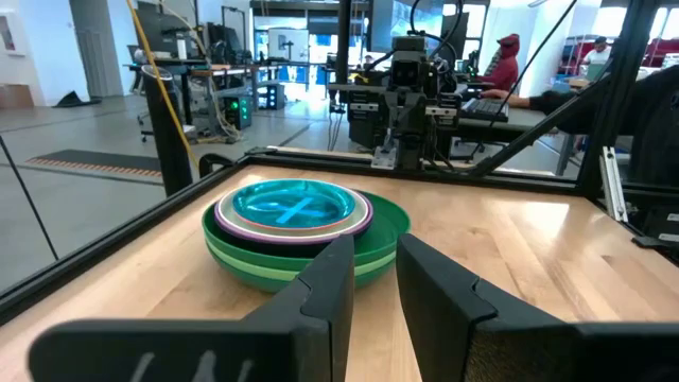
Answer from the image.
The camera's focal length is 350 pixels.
Could you estimate how far the purple-rimmed plate at (x=227, y=216) is from the fingertips of the gripper?
=> I'd put it at 30.6 cm.
